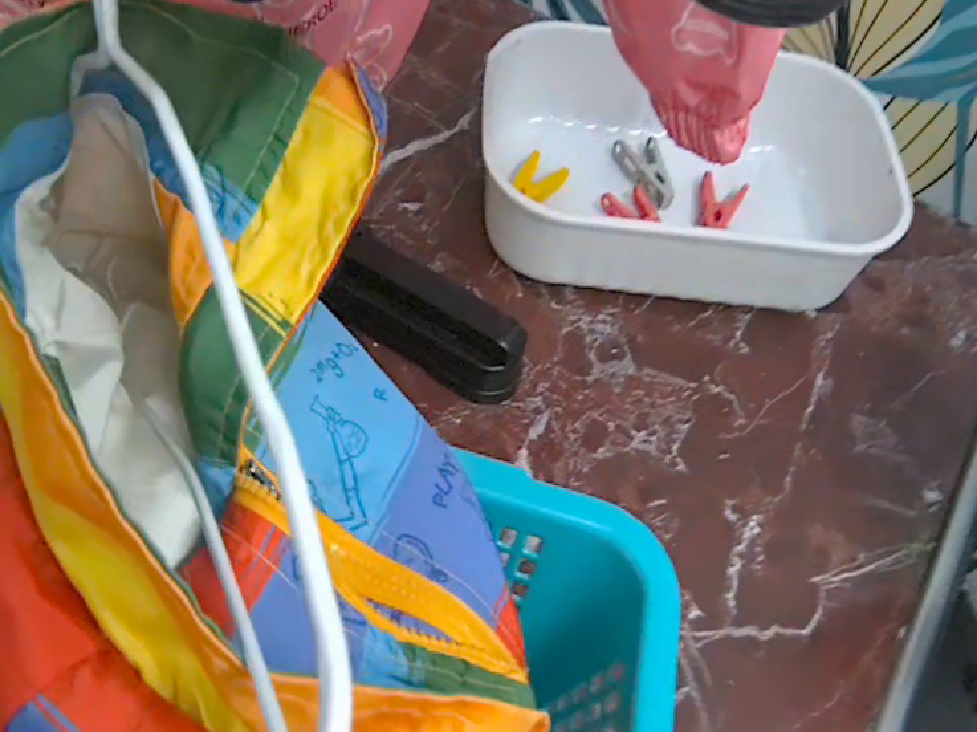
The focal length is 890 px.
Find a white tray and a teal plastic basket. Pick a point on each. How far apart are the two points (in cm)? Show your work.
White tray: pixel (823, 214), depth ≈ 57.2 cm
Teal plastic basket: pixel (594, 584), depth ≈ 34.4 cm
Offset across the image ≈ 26.6 cm
Depth offset = 57.2 − 34.4 = 22.8 cm
Straight-line distance = √(offset across the image² + depth offset²) = √(26.6² + 22.8²) = 35.0 cm
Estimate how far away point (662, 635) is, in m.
0.314
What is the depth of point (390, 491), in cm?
29.2
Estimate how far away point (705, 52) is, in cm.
39.4
